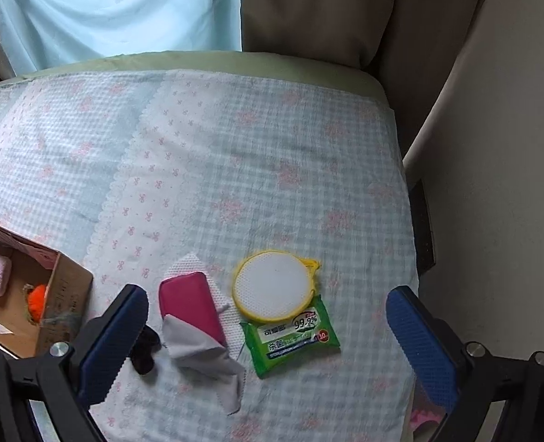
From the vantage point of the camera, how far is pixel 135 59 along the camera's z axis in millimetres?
647

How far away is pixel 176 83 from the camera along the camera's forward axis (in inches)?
22.88

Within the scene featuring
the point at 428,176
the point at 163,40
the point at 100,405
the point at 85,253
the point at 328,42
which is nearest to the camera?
the point at 100,405

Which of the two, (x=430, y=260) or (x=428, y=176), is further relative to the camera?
(x=428, y=176)

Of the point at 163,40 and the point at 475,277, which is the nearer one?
the point at 475,277

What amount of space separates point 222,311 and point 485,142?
572mm

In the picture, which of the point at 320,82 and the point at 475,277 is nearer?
the point at 475,277

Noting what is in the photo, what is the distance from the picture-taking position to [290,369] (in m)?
0.340

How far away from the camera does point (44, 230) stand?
1.356 ft

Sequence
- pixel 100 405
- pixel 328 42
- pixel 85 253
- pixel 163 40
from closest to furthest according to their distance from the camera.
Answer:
pixel 100 405
pixel 85 253
pixel 328 42
pixel 163 40

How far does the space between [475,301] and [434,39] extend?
581mm

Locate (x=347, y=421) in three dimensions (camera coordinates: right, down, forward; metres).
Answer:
(0.104, 0.273, 0.303)

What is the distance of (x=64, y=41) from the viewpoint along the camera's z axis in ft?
2.556

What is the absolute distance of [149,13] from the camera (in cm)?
72.1

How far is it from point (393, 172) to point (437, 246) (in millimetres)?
254

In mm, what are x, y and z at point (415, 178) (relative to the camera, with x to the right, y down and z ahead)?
(420, -119, 742)

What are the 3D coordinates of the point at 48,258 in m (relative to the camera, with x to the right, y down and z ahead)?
(-0.343, 0.063, 0.334)

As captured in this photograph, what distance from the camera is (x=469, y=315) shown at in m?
0.423

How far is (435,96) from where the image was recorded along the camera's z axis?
0.607m

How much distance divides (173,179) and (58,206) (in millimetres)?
250

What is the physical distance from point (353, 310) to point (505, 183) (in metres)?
0.355

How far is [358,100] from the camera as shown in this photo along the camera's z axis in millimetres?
568

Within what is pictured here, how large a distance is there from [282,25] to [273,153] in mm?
388
